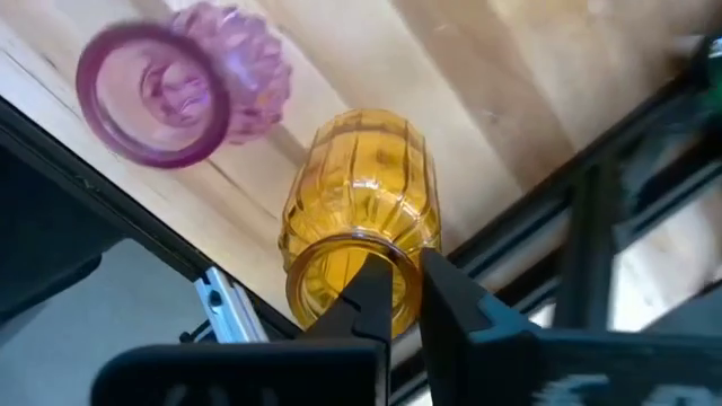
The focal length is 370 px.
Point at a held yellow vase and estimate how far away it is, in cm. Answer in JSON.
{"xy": [360, 220], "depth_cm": 10.3}
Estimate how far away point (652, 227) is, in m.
0.243
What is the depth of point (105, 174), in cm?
20.7
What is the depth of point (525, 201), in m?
0.245
